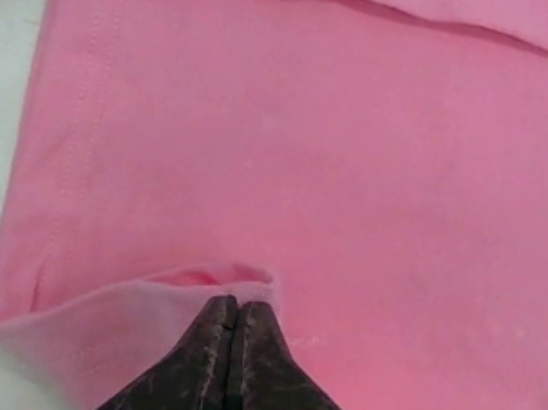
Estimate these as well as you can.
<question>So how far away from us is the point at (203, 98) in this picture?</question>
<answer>Depth: 23.3 cm.</answer>
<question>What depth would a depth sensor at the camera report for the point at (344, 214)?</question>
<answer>The point at (344, 214) sits about 22.9 cm away.</answer>
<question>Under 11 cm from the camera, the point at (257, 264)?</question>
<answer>No</answer>
